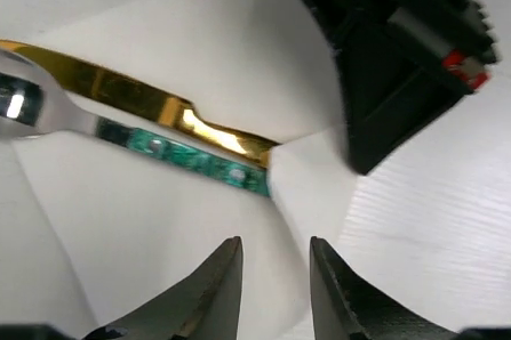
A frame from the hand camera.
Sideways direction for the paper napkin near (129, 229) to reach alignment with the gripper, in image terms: right.
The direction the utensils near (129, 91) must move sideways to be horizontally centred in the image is right.
